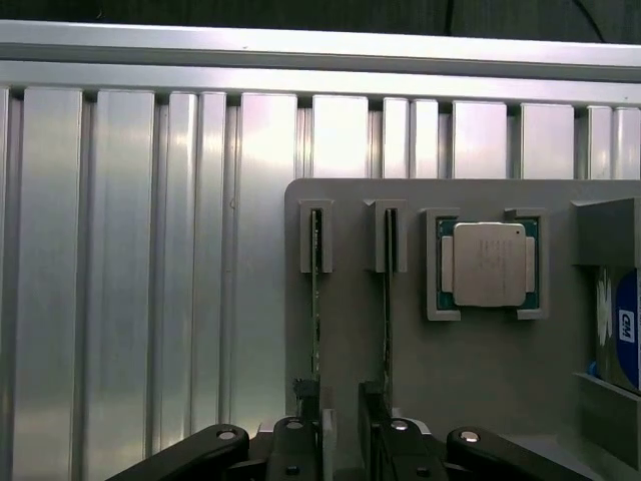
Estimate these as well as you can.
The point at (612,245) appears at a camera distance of 192mm.
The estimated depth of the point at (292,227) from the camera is 213mm.
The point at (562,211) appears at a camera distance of 217mm.
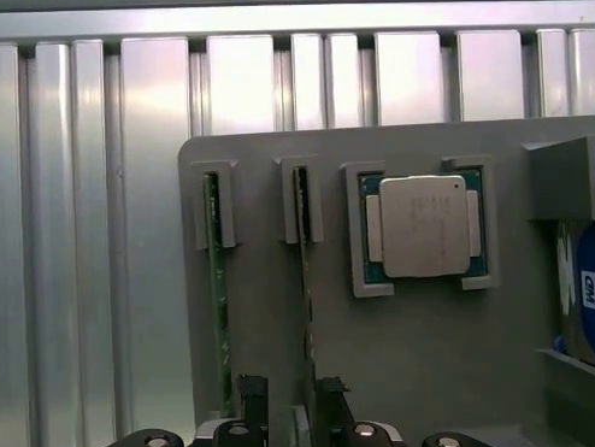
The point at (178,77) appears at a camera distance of 217mm.
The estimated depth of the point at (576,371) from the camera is 204mm.
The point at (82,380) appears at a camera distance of 213mm.
